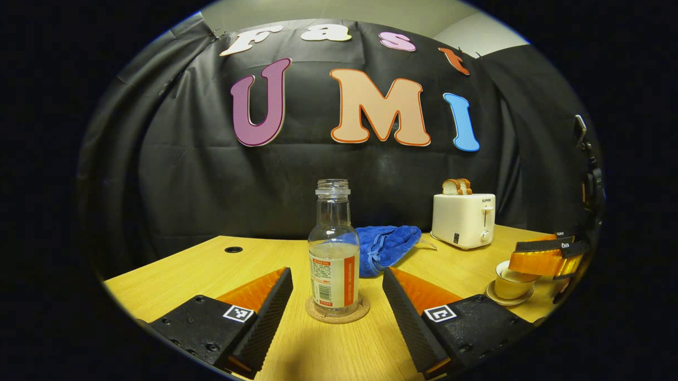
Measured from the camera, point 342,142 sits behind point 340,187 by 31.0 centimeters.
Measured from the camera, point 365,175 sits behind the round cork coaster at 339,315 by 33.6 centimeters.
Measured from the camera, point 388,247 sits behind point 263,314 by 31.0 centimeters.
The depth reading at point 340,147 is 49.8 centimeters.
